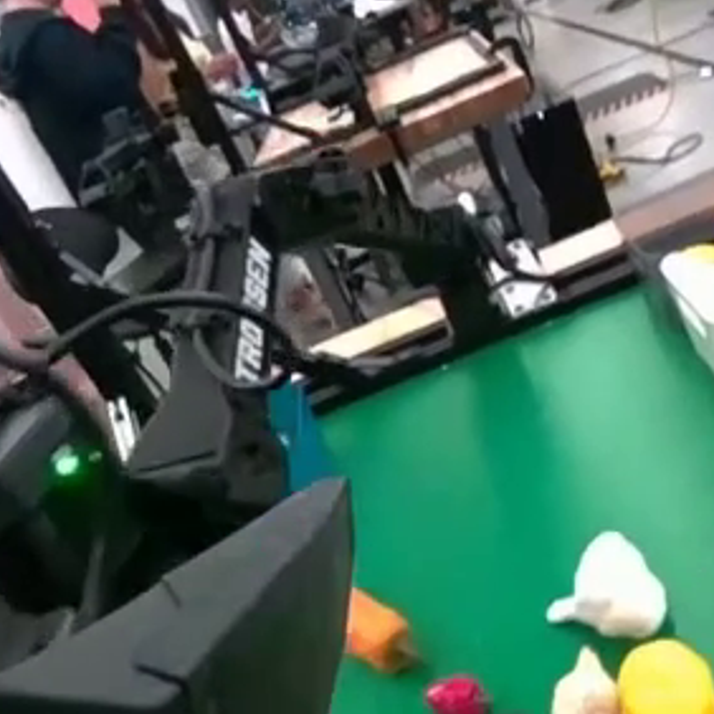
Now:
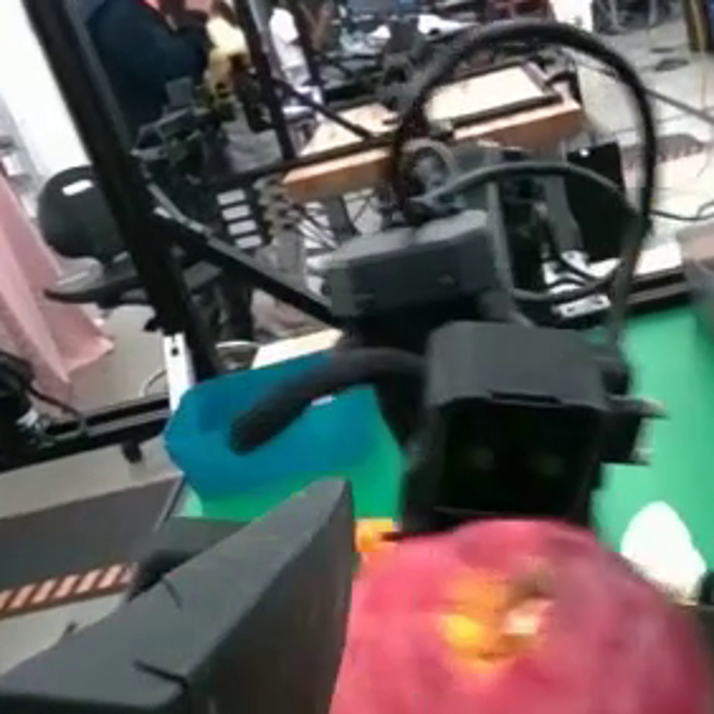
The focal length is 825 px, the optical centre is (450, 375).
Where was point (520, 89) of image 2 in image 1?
[463, 63]
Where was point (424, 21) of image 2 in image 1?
[359, 4]
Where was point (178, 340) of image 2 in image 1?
[120, 404]
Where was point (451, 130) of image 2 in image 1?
[397, 117]
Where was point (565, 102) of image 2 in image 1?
[509, 70]
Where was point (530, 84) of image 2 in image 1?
[473, 55]
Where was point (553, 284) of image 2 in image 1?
[503, 281]
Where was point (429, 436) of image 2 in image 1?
moved
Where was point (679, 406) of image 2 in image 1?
[638, 403]
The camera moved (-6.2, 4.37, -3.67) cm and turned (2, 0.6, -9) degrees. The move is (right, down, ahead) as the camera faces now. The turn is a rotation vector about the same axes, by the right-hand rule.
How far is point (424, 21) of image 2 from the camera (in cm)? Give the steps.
Same point in image 1: (359, 4)
Lens distortion: small
With the camera's turn undone = (359, 4) rotated by (-2, -0.6, 9) degrees = (408, 28)
Parallax in x = 408 − 424 = -16 px
Pixels from centre = 408 − 450 = -42 px
Depth = (focal length × move right − pixels from centre × move ahead) / parallax = (825 × (-6.2) − (-42) × (-3.67)) / (-16) = (-5115 − 154.14) / (-16) = -5269.14 / (-16) = 329.3 cm
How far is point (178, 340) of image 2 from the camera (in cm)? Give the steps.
Same point in image 1: (120, 404)
Lens distortion: small
With the camera's turn undone = (120, 404) rotated by (-2, -0.6, 9) degrees = (107, 380)
Parallax in x = 107 − 178 = -71 px
Pixels from centre = 107 − 450 = -343 px
Depth = (focal length × move right − pixels from centre × move ahead) / parallax = (825 × (-6.2) − (-343) × (-3.67)) / (-71) = (-5115 − 1258.81) / (-71) = -6373.81 / (-71) = 89.8 cm
